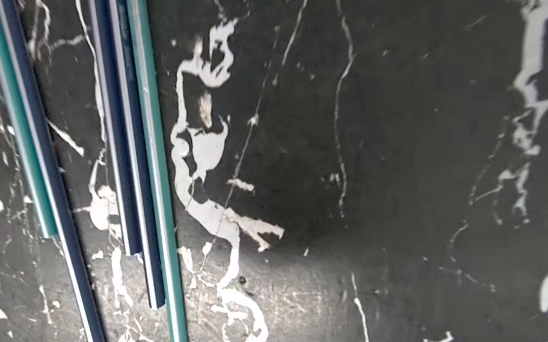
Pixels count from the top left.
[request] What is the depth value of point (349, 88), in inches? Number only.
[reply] 5.7
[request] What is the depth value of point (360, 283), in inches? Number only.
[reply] 6.1
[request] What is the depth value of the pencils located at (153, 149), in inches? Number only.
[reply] 5.5
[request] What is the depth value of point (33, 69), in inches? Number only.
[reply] 5.3
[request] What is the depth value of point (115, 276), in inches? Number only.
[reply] 5.9
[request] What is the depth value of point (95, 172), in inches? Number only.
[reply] 5.6
